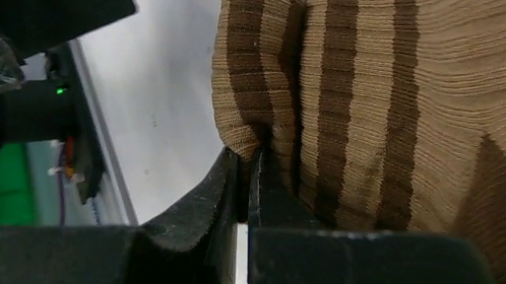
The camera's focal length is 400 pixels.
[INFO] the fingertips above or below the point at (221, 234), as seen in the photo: above
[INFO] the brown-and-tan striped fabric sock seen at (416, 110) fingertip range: 6.9 cm
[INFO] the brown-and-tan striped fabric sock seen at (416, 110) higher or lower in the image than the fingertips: higher
